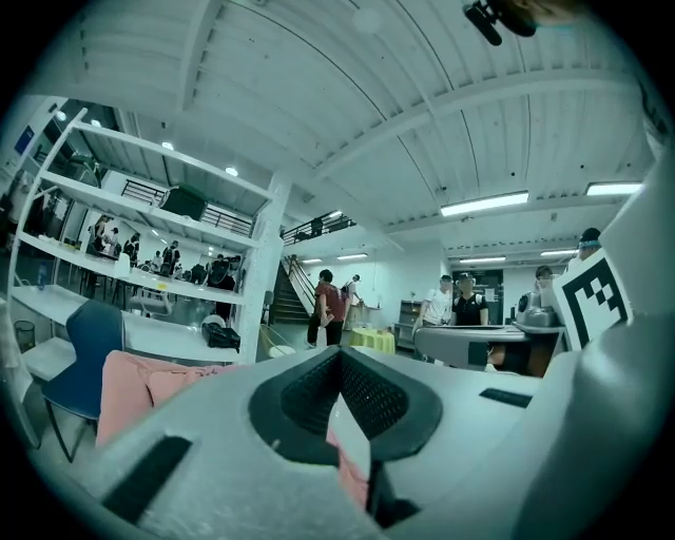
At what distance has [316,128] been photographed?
1.445m

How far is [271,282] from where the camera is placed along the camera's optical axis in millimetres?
3274

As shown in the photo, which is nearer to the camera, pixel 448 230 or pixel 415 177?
pixel 415 177

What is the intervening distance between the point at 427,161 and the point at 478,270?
3559 mm

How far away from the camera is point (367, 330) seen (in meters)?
2.137

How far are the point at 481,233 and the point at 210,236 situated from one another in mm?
4407

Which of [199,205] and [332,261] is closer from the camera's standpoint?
[199,205]

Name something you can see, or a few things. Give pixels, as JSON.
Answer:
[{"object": "seat", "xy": [129, 388]}]

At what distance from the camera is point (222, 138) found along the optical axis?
1331mm

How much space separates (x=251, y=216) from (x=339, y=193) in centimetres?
146.4

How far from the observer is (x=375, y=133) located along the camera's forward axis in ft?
4.378

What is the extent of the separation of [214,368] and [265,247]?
0.922 m

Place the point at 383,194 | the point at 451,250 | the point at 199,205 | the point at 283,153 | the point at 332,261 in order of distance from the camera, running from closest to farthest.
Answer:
the point at 199,205 < the point at 283,153 < the point at 383,194 < the point at 451,250 < the point at 332,261

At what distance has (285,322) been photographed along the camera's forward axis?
3.687 meters

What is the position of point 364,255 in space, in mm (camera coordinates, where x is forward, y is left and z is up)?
(4397, -732, 358)

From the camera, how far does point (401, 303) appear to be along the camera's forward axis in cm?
355.8

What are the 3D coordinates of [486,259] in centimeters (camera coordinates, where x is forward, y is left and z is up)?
(313.4, -372.1, 21.4)

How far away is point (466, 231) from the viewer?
275.0 cm
